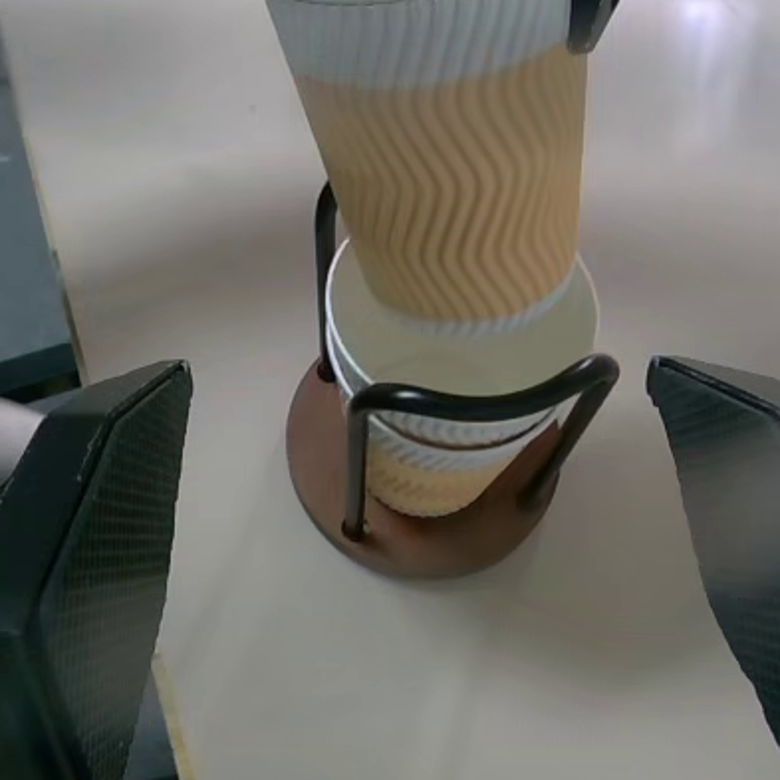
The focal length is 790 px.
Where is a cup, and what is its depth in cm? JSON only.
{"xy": [421, 24], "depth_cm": 13.4}
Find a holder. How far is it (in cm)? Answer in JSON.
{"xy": [328, 441], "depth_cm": 30.2}
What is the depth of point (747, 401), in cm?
8.1
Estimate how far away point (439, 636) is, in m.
0.269
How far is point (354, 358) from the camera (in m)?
0.214
